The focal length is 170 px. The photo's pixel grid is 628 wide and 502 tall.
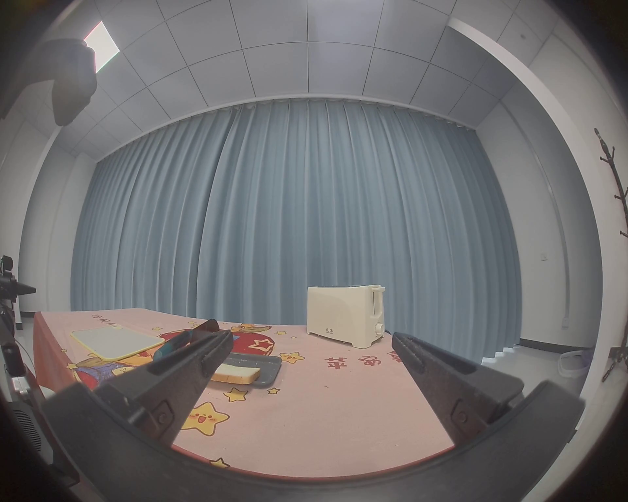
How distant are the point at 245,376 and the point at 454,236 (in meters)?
1.67

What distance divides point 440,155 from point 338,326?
6.470ft

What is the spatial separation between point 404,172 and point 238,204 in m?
1.43

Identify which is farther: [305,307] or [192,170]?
[192,170]

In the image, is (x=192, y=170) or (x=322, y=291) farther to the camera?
(x=192, y=170)

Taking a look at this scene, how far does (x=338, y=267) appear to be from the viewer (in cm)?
113.9

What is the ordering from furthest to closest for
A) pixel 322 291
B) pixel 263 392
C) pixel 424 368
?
1. pixel 322 291
2. pixel 263 392
3. pixel 424 368

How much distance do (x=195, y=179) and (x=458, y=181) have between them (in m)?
2.53

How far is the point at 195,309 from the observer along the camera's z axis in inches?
42.49

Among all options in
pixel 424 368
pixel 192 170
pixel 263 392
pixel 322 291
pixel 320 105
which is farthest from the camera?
pixel 320 105

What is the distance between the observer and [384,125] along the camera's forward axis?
1412 mm

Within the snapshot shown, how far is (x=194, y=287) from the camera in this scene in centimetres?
111.0

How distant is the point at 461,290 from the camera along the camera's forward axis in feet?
3.65

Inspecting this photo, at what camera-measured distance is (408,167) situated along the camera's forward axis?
1318mm

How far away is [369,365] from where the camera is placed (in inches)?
11.53

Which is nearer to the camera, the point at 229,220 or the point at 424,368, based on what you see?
the point at 424,368

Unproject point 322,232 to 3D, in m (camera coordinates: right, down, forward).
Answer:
(0.059, -0.127, 1.198)

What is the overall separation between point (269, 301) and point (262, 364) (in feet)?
2.74

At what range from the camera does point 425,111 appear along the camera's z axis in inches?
59.17

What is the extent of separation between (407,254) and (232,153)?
173.2cm

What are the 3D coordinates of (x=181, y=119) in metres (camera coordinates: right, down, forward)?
(-1.692, -1.684, 1.466)

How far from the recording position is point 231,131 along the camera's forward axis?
4.549 feet

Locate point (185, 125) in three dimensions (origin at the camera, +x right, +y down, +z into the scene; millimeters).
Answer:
(-1559, -1523, 1461)
